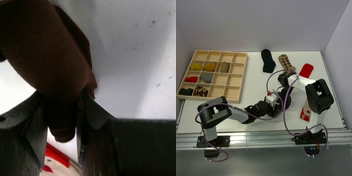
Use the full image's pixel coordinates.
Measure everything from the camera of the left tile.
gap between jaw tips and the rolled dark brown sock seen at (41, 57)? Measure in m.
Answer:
0.057
